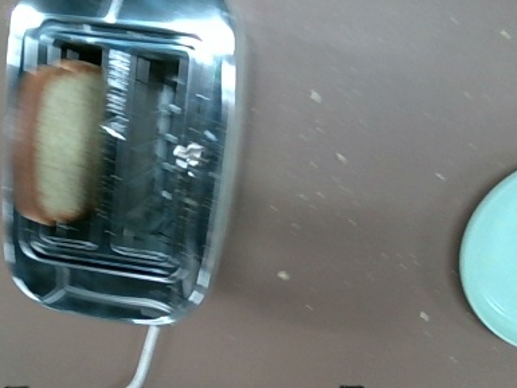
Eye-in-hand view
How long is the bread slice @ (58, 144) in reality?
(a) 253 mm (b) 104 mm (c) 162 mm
(b) 104 mm
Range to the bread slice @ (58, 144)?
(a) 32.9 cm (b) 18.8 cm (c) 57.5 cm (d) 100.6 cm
(a) 32.9 cm
